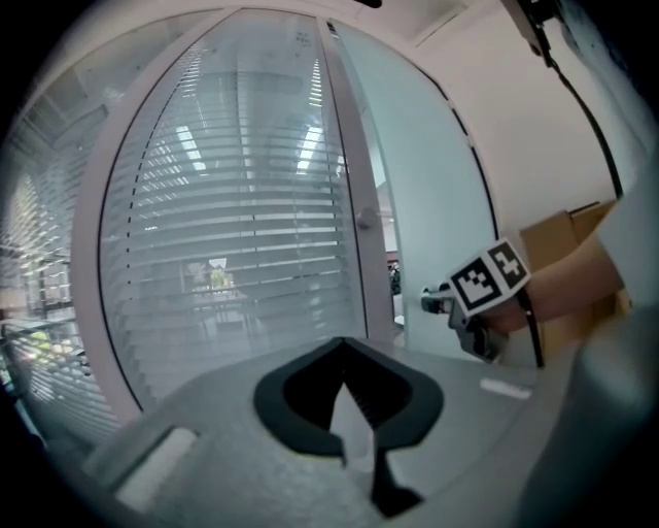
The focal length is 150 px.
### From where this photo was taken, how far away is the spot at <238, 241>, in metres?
0.173 m

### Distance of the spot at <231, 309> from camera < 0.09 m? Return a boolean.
false

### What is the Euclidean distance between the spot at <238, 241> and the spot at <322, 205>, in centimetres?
12.5 cm

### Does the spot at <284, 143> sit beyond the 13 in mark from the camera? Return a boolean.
false

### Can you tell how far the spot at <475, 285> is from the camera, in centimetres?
15.0 cm

